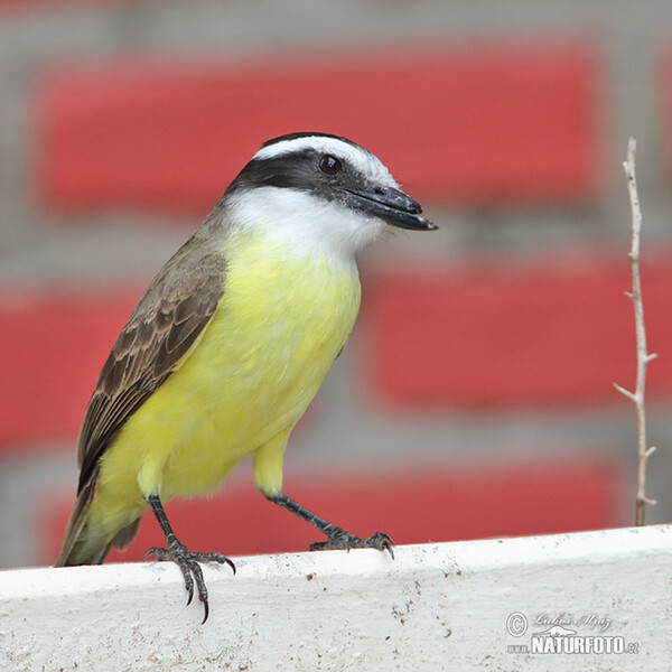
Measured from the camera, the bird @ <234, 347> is 59.5 centimeters away.
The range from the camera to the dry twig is 54.1 centimeters.
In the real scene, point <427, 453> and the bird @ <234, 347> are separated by 14.2 centimeters, point to point.
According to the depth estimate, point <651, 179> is 70.1 centimeters from the camera.
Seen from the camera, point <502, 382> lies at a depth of 70.6 centimeters.
